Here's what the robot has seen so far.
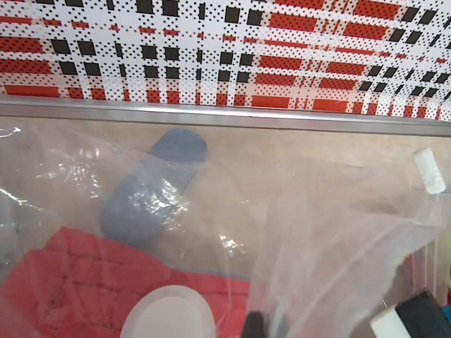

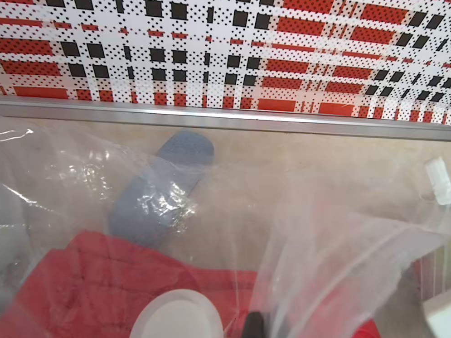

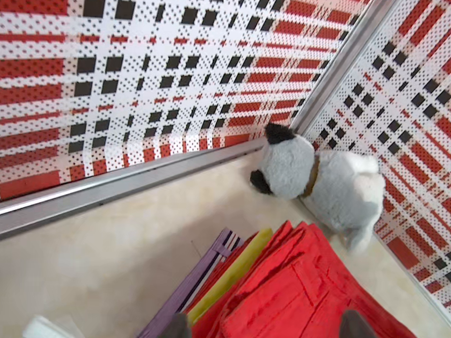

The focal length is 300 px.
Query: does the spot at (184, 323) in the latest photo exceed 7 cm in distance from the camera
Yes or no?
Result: Yes
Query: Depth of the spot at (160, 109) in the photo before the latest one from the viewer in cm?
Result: Approx. 49.9 cm
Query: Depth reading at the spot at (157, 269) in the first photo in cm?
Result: Approx. 26.3 cm
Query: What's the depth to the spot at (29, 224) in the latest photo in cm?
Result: Approx. 41.5 cm
